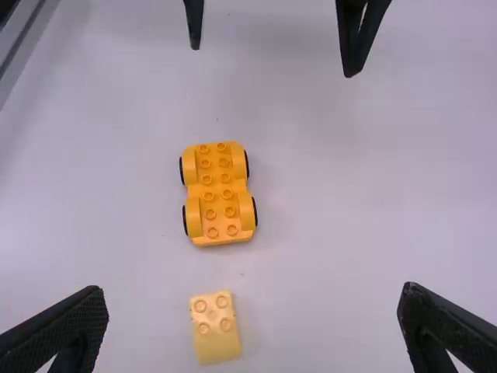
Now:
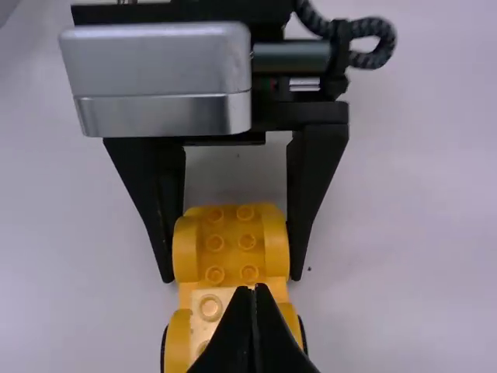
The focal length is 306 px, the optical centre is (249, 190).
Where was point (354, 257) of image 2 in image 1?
[280, 187]
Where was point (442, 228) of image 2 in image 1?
[342, 177]
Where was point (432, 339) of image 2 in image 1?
[312, 237]
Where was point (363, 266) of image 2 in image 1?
[284, 193]
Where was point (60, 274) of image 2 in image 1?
[103, 175]
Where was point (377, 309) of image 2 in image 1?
[285, 217]
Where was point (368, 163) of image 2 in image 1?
[308, 130]
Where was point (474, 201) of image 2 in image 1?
[371, 164]
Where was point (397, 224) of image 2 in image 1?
[314, 172]
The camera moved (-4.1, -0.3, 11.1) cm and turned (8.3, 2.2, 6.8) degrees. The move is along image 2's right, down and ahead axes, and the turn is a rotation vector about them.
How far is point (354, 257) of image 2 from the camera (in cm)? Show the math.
In image 1: (280, 187)
Lens distortion: small
Without the rotation = (280, 187) rotated by (-8.3, -2.2, -6.8) degrees = (270, 228)
Parallax in x = 270 - 354 = -84 px
Pixels from centre = 270 - 249 = 21 px
Depth = (focal length · move right - pixels from centre · move ahead) / parallax = (306 · (-4.1) - 21 · 11.1) / (-84) = (-1254.6 - 233.1) / (-84) = -1487.7 / (-84) = 17.7 cm
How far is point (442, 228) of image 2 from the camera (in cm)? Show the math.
In image 1: (342, 177)
Lens distortion: small
Without the rotation = (342, 177) rotated by (-8.3, -2.2, -6.8) degrees = (330, 211)
Parallax in x = 330 - 442 = -112 px
Pixels from centre = 330 - 249 = 81 px
Depth = (focal length · move right - pixels from centre · move ahead) / parallax = (306 · (-4.1) - 81 · 11.1) / (-112) = (-1254.6 - 899.1) / (-112) = -2153.7 / (-112) = 19.2 cm
